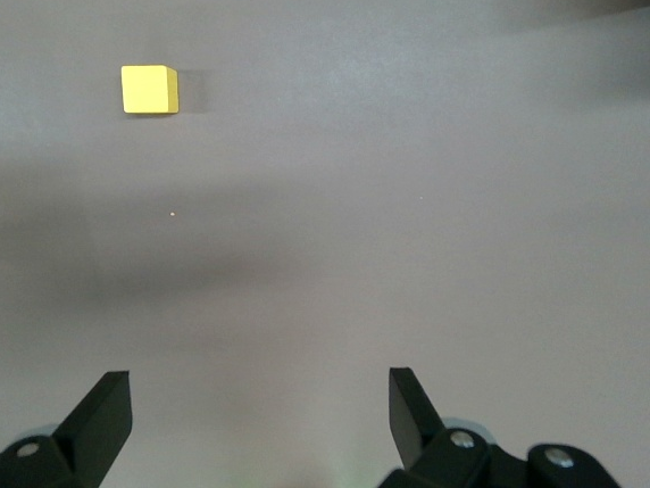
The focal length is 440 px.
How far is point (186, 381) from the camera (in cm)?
60.1
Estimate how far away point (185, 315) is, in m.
0.58
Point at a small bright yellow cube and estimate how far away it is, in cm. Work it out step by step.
Pixel: (148, 84)
Edges: (123, 89), (177, 89)
Size in pixels = 177 − 123 = 54 px
Actual size ≈ 5.9 cm
Distance from the camera = focal length × actual size ÷ size in pixels = 440 × 5.9 ÷ 54 = 48.1 cm
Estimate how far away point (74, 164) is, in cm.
54.1
